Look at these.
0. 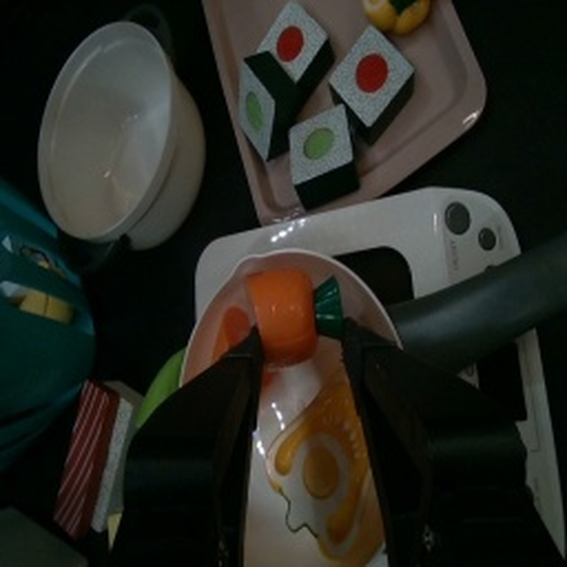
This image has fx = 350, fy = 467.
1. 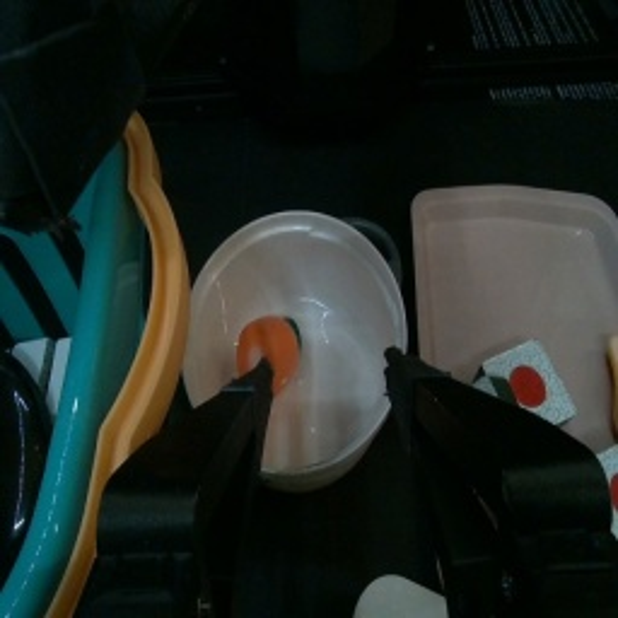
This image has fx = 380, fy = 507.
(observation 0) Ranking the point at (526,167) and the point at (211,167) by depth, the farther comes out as the point at (211,167).
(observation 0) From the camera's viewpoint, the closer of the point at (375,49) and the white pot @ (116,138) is the point at (375,49).
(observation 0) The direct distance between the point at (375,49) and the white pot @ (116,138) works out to 22.1 centimeters.
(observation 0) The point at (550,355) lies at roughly 19.4 centimeters from the camera.
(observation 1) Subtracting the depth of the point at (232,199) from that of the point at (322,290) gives -7.3 centimeters.
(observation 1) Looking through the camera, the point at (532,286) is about 28.5 centimeters away.
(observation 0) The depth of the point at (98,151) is 29.7 centimeters.
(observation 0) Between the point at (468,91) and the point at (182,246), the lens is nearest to the point at (468,91).
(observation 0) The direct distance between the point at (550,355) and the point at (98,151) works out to 34.8 centimeters.
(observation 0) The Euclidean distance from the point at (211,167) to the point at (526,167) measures 22.5 centimeters.
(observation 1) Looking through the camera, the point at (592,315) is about 27.3 centimeters away.
